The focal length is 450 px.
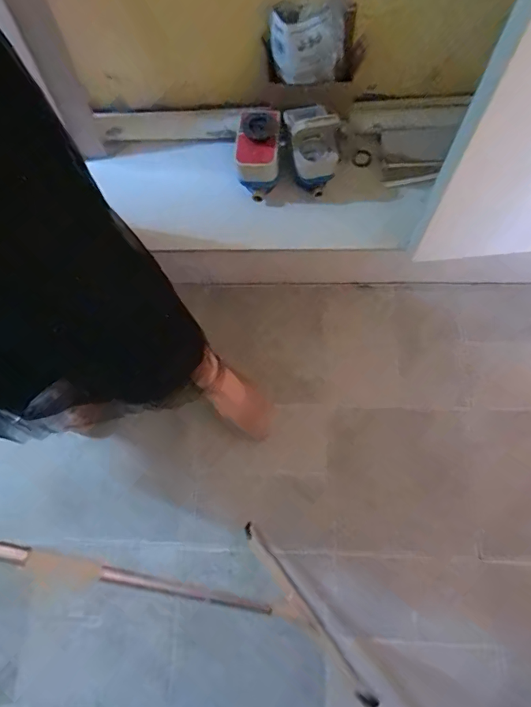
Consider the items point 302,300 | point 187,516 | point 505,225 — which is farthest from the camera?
point 302,300

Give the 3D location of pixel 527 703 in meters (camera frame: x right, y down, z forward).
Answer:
(0.448, 0.599, 0.766)

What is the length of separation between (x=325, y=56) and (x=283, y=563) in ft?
3.242

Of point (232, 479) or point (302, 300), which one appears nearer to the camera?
point (232, 479)

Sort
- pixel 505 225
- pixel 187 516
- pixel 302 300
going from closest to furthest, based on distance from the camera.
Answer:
pixel 505 225 < pixel 187 516 < pixel 302 300

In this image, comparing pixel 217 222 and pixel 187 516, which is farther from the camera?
pixel 217 222

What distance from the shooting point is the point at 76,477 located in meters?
0.911

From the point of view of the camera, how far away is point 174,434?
95.1cm

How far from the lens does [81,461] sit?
3.024 feet

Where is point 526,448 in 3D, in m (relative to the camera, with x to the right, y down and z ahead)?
(0.529, 0.194, 0.909)

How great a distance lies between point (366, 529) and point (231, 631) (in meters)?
0.330

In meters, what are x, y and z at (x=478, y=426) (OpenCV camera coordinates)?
(0.444, 0.152, 0.933)

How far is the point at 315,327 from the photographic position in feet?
3.368

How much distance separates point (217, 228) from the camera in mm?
1113

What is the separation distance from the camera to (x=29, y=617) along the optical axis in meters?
0.875

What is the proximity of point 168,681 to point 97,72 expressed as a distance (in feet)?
4.166

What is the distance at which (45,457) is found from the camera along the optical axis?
90.4cm

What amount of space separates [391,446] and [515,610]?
0.354 m

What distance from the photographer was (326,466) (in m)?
0.919

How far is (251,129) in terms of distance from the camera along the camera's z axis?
938 millimetres

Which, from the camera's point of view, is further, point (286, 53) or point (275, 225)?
point (275, 225)

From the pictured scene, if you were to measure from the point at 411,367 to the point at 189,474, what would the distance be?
53.6 cm

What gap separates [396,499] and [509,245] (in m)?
0.536
